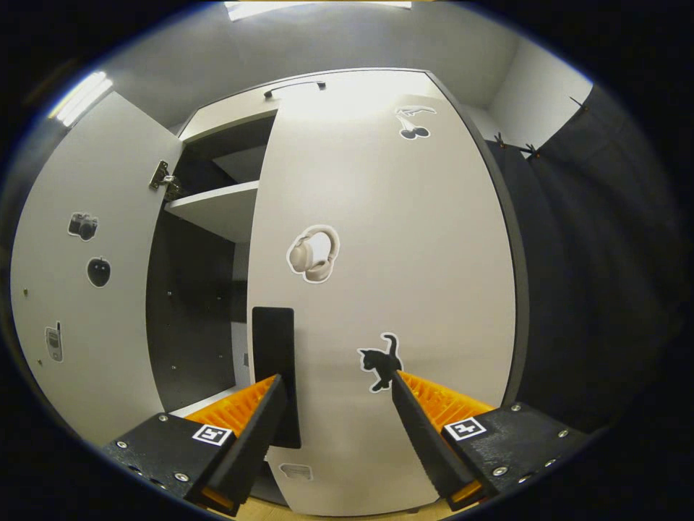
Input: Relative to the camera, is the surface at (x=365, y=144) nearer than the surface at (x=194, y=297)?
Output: Yes.
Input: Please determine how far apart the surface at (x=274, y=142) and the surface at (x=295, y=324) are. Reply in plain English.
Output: Straight-line distance, the surface at (x=274, y=142) to the surface at (x=295, y=324): 0.253 meters.
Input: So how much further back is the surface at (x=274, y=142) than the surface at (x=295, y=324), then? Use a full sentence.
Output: Depth-wise, the surface at (x=274, y=142) exceeds the surface at (x=295, y=324) by 0.057 meters.
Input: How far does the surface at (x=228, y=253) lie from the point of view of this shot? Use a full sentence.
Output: The surface at (x=228, y=253) lies at roughly 0.555 meters from the camera.
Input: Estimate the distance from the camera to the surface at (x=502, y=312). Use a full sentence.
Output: The distance between the lens and the surface at (x=502, y=312) is 0.181 meters.
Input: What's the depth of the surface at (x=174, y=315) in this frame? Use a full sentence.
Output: In camera coordinates, the surface at (x=174, y=315) has a depth of 0.343 meters.
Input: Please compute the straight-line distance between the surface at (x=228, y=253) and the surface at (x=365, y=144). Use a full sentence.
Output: Taking depth into account, the surface at (x=228, y=253) and the surface at (x=365, y=144) are 0.480 meters apart.
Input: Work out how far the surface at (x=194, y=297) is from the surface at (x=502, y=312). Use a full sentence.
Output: distance from the surface at (x=194, y=297) to the surface at (x=502, y=312) is roughly 0.530 meters
